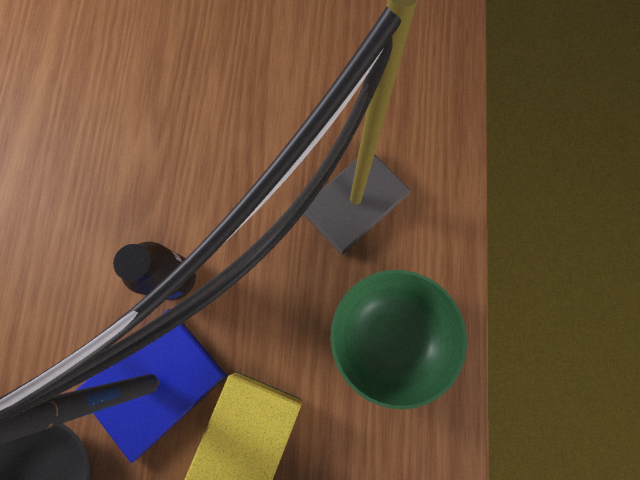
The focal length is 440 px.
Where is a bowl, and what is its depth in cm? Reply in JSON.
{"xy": [398, 339], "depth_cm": 43.6}
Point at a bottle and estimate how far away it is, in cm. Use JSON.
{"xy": [149, 268], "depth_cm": 35.7}
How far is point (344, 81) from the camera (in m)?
0.203
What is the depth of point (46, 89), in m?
0.500
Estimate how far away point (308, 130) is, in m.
0.216
